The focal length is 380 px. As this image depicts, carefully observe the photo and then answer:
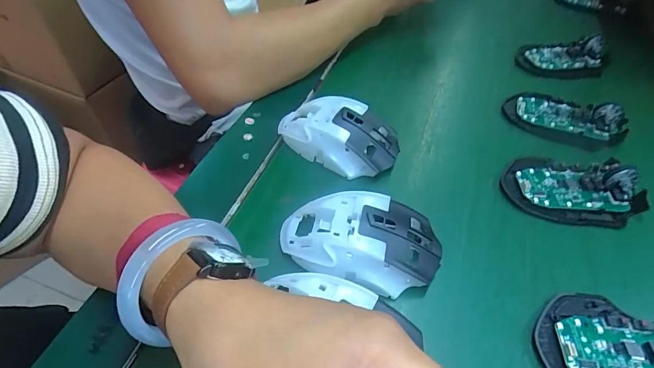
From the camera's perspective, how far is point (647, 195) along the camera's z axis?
326 mm

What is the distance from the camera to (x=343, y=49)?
1.484ft

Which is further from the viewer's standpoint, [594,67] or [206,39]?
[594,67]

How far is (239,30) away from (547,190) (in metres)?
0.317

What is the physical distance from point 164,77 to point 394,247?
0.427 meters

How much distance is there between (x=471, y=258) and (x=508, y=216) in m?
0.061

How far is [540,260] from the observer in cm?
28.9

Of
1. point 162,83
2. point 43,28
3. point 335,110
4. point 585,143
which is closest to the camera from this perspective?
point 335,110

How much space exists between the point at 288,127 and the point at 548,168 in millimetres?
241

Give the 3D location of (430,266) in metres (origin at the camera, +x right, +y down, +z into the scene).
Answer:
(0.074, 0.059, 0.269)

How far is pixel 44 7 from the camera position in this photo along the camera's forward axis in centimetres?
74.1

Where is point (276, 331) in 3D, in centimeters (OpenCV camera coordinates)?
(-1.8, 5.3, 13.7)

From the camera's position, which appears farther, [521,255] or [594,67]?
[594,67]

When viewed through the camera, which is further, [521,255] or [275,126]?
[275,126]

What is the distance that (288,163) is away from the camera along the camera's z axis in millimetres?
354

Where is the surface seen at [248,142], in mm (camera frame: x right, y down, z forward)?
(-75, -40, 363)

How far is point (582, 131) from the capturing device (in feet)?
1.264

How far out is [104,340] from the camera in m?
0.240

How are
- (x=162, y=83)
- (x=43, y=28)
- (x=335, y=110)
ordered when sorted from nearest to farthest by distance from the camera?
(x=335, y=110) → (x=162, y=83) → (x=43, y=28)

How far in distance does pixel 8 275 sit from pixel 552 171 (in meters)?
0.547

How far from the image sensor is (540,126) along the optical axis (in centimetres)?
39.1

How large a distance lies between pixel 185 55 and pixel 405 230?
10.05 inches

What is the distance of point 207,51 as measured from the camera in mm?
351
